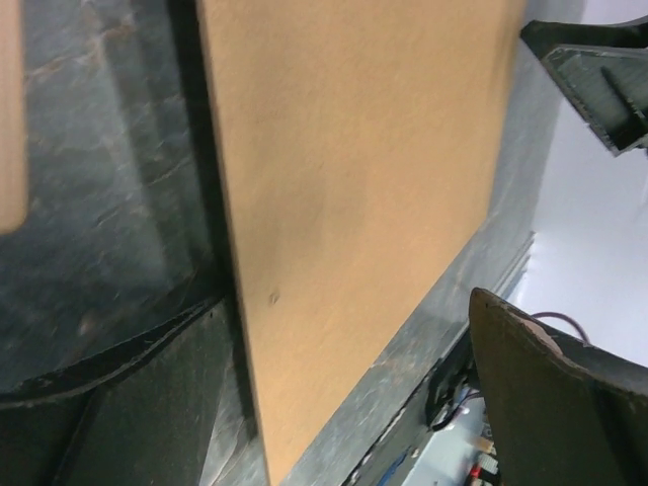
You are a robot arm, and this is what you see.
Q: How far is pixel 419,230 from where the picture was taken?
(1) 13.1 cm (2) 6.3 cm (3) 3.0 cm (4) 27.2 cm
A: 4
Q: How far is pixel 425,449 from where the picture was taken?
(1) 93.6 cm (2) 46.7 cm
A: 2
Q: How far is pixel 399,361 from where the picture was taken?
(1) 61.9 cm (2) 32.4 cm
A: 2
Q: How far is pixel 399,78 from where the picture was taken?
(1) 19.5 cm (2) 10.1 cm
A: 1
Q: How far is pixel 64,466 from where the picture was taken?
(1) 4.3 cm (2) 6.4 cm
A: 2
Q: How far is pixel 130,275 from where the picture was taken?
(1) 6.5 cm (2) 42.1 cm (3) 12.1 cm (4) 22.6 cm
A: 3
